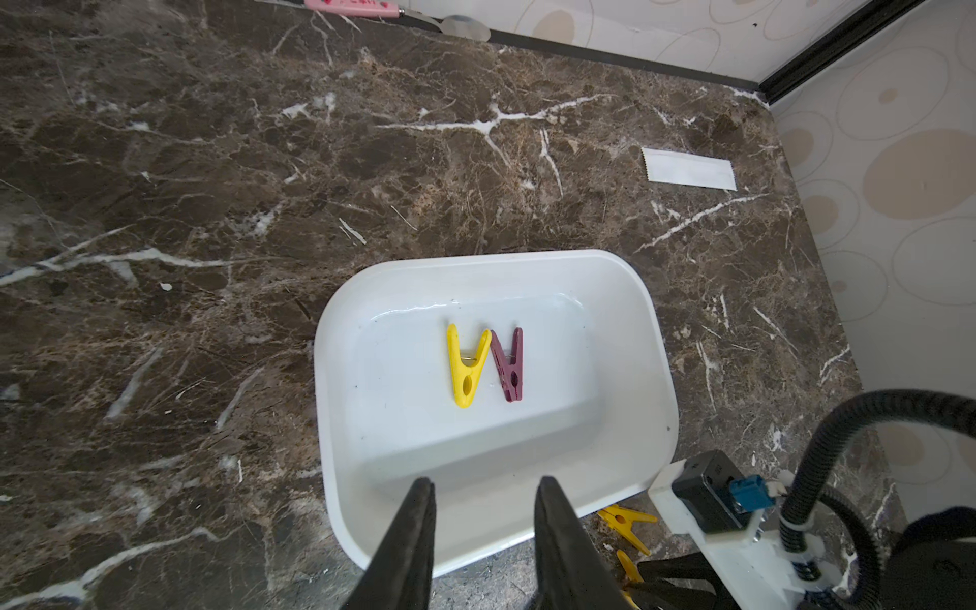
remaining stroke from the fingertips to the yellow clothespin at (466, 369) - 14.8 centimetres.
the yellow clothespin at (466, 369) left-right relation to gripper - Left.
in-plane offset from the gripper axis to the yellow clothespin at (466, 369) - 1.2 centimetres to the left; 7.0 centimetres down.
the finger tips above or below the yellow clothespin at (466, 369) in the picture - Below.
